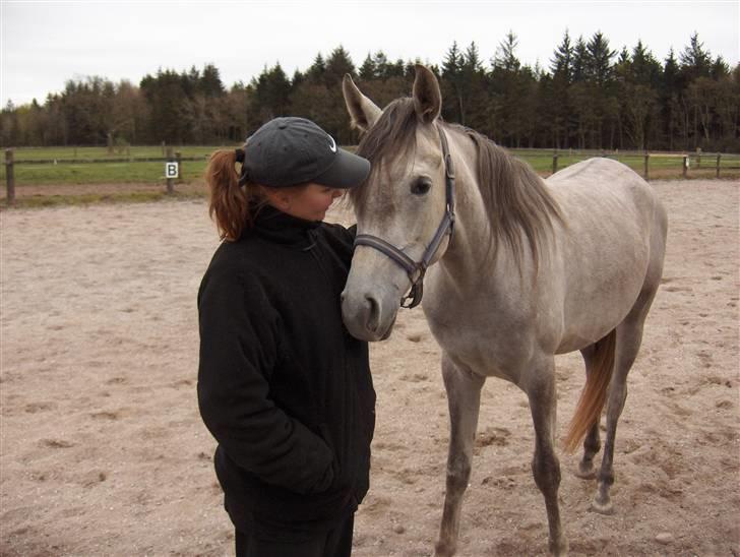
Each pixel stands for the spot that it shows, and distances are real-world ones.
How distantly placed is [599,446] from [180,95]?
55.8 meters

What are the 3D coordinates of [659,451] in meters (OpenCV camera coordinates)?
(1.66, 1.00, 3.56)

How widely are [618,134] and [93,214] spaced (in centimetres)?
4452

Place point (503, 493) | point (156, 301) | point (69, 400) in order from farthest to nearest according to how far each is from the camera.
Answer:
point (156, 301) → point (69, 400) → point (503, 493)

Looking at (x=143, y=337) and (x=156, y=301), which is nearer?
(x=143, y=337)

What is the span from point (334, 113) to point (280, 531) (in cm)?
4307

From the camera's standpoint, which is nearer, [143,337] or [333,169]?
[333,169]

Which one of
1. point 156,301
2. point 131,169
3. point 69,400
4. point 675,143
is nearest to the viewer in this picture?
point 69,400

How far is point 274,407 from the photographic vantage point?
56.6 inches

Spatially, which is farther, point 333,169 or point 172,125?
point 172,125

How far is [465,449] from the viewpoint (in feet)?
9.25

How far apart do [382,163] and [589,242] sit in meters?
1.47

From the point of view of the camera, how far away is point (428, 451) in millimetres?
3605

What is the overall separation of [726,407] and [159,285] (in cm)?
568

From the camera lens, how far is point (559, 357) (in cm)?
500

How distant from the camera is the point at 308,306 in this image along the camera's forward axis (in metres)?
1.54

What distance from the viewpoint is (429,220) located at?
6.28 feet

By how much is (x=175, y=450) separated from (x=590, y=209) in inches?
104

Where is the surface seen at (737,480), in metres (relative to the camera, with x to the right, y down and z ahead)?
(1.94, 1.06, 3.26)

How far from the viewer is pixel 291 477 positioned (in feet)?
4.76

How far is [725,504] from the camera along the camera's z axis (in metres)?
3.07

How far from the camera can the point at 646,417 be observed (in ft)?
12.9

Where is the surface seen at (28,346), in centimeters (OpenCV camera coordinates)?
(-283, 56, 514)
